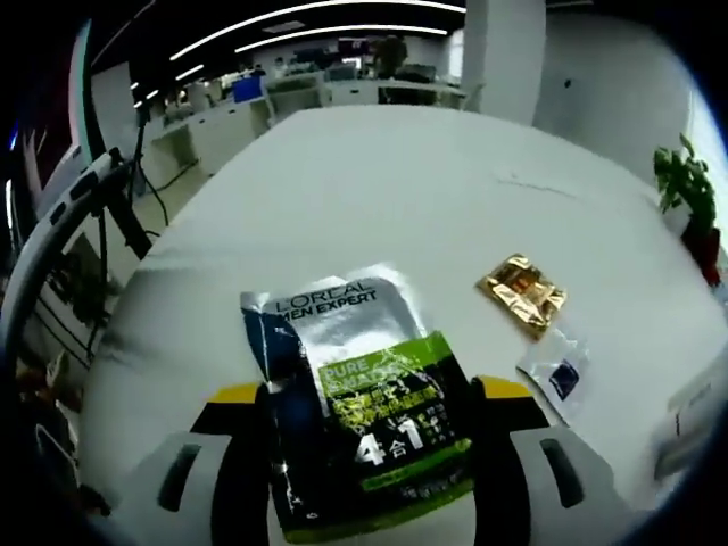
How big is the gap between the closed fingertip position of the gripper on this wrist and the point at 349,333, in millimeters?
19

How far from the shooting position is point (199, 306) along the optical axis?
156mm

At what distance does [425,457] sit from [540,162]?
0.544 metres

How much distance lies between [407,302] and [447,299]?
1.14 inches

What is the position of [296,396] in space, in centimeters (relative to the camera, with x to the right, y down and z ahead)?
(-3.5, 6.1, 10.2)

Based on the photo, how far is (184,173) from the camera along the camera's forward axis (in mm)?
2394

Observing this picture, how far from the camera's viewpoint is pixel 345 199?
247mm

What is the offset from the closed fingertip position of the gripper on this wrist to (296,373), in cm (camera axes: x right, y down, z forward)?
(-3.5, 0.2, -1.3)

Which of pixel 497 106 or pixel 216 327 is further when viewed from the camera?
pixel 497 106

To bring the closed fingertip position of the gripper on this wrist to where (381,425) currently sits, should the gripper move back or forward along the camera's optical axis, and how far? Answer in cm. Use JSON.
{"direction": "back", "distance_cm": 3.3}

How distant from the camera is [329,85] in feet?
5.367

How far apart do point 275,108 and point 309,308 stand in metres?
1.781

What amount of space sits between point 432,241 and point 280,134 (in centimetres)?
47.1

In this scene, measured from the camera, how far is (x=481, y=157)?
1.136 feet

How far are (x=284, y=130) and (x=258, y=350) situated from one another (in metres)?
0.557

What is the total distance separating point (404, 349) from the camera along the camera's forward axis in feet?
0.388

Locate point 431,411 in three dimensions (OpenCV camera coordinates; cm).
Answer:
(2.8, 6.3, 9.4)

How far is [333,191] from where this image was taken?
260 mm

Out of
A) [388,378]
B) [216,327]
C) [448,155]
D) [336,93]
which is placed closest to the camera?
[388,378]

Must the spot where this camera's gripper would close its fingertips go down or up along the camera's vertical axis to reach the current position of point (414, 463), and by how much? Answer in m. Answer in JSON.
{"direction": "down", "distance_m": 0.031}

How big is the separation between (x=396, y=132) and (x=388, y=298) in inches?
15.93

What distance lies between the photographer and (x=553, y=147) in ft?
1.656

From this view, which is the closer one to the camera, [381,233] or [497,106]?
[381,233]

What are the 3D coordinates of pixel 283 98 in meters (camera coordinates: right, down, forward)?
(-0.592, -1.198, 1.279)

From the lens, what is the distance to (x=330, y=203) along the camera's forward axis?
0.798ft

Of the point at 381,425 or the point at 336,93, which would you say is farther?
the point at 336,93

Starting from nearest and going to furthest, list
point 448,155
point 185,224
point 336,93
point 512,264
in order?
point 512,264
point 185,224
point 448,155
point 336,93
